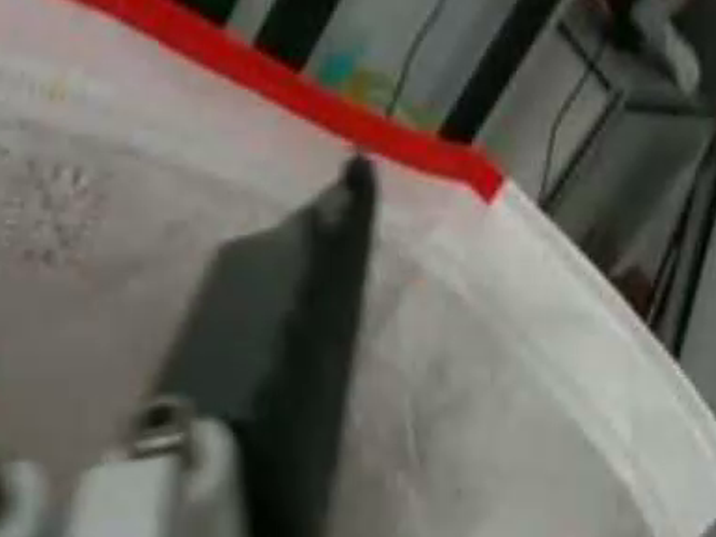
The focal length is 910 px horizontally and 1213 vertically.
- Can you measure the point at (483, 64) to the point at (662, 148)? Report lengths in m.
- ~1.13 m.
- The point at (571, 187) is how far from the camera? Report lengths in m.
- ~1.86 m.
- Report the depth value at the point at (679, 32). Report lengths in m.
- ~2.18 m.
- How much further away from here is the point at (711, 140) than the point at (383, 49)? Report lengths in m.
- ~1.16 m.
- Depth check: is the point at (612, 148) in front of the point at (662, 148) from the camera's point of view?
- Yep.
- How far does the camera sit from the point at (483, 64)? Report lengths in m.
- ~1.39 m.
